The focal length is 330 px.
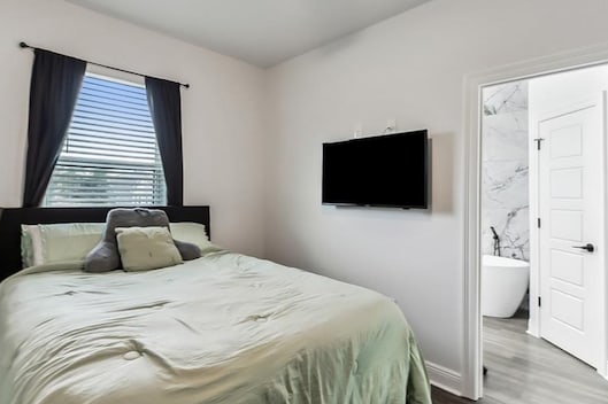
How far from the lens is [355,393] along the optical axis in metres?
1.30

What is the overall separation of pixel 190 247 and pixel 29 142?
1.38m

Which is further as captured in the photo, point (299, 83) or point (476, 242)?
point (299, 83)

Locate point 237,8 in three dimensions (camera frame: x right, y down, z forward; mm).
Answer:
(-539, -1552, 2630)

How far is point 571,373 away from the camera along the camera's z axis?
8.39 feet

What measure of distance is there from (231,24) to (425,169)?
6.80ft

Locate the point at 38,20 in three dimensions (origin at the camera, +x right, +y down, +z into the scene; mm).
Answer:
(-1988, -1361, 2404)

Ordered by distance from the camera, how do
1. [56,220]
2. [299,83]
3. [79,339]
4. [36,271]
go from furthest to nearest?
[299,83], [56,220], [36,271], [79,339]

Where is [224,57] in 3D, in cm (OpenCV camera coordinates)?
(-87, -157, 355)

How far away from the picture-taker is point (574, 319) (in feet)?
9.50

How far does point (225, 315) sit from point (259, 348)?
35 centimetres

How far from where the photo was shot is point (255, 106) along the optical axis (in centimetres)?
387

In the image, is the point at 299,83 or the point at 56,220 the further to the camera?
the point at 299,83

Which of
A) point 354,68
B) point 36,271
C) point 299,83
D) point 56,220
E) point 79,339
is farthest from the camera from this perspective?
point 299,83

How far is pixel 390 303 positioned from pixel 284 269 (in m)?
0.79

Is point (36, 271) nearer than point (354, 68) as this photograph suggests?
Yes

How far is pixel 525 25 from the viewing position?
2.09 meters

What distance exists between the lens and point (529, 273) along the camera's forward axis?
12.7 ft

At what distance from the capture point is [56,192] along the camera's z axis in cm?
253

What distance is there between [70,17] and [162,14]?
69 cm

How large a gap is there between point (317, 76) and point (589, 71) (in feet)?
7.80

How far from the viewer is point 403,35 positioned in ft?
8.77

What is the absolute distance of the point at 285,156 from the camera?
12.1 ft
